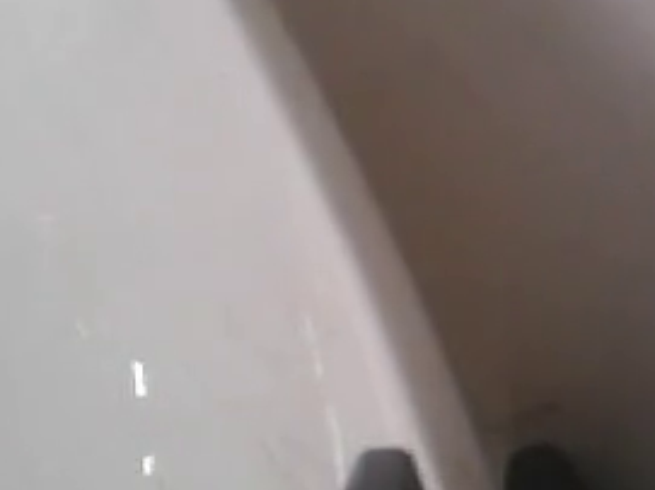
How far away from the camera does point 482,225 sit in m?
0.13

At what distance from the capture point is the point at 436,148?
135mm

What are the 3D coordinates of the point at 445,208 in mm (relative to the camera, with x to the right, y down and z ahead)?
(13, -4, 135)

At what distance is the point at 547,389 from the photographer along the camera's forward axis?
12.8cm

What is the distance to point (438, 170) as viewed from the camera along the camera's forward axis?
0.14 metres

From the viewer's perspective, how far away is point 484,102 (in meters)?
0.13

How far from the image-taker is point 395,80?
0.14 meters

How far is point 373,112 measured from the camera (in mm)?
141

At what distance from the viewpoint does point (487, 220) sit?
0.13 m

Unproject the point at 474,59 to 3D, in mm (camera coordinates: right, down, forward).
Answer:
(16, -20, 129)

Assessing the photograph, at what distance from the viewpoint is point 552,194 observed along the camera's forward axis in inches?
4.87

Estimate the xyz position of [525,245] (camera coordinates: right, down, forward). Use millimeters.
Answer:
(21, 0, 127)
